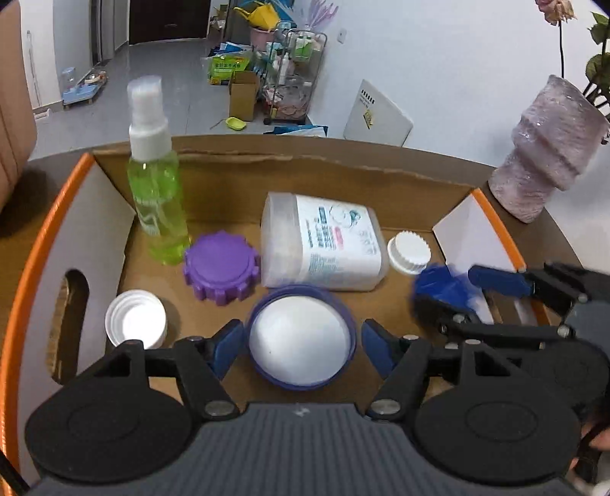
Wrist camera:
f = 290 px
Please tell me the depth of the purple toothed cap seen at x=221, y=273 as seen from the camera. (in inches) Roughly 7.0 in.
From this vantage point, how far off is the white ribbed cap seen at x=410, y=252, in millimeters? Roughly 233 mm.
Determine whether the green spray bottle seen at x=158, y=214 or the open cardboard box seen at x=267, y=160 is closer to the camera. The green spray bottle.
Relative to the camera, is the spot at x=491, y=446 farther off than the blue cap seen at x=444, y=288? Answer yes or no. No.
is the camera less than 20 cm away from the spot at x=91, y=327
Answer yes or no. Yes.
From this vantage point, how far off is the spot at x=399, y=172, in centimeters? Roughly 21.2 cm.
